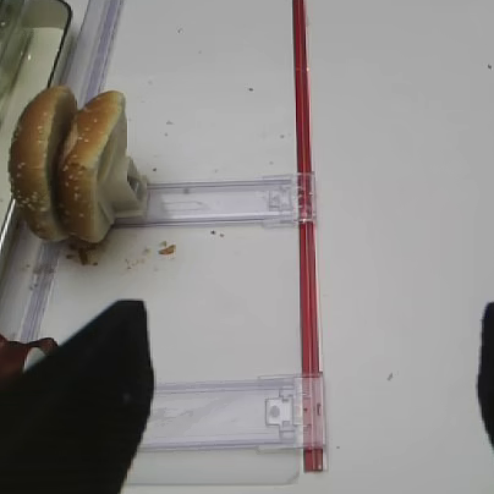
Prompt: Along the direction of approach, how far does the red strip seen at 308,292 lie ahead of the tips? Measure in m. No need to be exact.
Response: 0.18 metres

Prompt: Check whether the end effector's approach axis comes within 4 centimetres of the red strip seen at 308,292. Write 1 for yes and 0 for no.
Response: 0

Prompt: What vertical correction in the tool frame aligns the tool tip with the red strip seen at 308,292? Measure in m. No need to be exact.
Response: down 0.10 metres

